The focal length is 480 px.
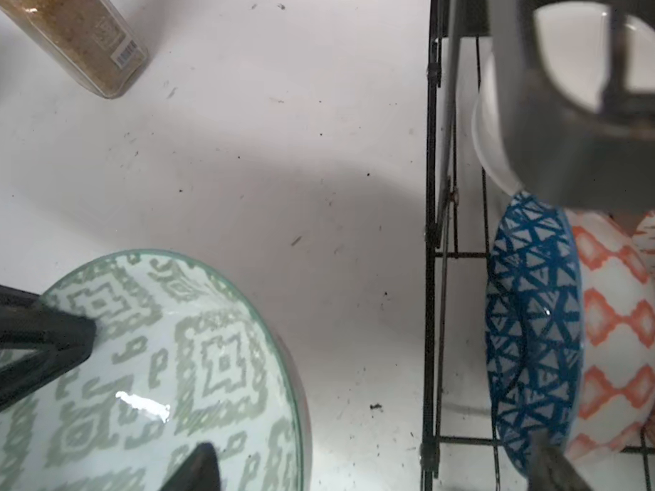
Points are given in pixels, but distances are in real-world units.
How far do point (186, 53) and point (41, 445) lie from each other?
29.2 centimetres

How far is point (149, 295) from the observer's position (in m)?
0.17

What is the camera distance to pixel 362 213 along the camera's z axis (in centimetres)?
31.4

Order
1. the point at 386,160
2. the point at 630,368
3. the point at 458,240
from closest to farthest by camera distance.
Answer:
1. the point at 630,368
2. the point at 458,240
3. the point at 386,160

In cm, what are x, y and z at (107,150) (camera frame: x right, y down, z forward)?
(-16.1, -6.8, 37.2)

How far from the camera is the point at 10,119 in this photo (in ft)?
1.31

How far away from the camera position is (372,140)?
0.33m

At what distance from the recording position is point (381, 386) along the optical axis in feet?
0.93

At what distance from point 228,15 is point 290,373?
336mm

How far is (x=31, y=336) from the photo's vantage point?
17.0 cm

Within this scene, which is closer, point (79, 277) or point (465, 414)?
point (79, 277)

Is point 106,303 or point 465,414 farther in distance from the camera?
point 465,414

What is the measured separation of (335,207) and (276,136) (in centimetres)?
7.1

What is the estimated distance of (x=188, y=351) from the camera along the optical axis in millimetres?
178

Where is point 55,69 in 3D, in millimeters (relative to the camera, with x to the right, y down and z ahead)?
(-222, -138, 409)

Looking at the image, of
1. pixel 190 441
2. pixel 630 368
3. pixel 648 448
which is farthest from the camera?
pixel 648 448

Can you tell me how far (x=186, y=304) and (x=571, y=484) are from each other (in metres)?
0.13

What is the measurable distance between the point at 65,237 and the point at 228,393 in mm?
245

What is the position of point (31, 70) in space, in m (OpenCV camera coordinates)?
(-0.243, -0.139, 0.413)

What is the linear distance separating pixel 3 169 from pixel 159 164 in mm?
125

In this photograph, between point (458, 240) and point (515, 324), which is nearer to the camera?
point (515, 324)

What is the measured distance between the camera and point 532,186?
0.06 meters

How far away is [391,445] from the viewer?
0.896ft
